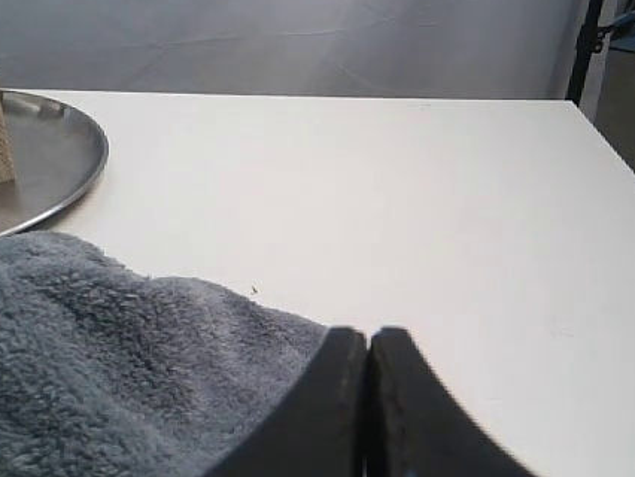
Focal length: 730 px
Input: How far is the plate near (58, 154) from me, looking through this camera (centimeters)?
Output: 55.0 cm
Input: camera to the towel near (48, 379) distance pls
Use centimeters.
Output: 19.8 cm
Input: Which of the surface at (489, 351) or the surface at (318, 264) is the shorter distance from the camera?
Output: the surface at (489, 351)
Input: What distance separates the surface at (376, 355) from the camera (centimeters)?
Output: 10.5 cm
Input: checking depth order, the surface at (301, 404) or the surface at (564, 69) nearer the camera?
Output: the surface at (301, 404)
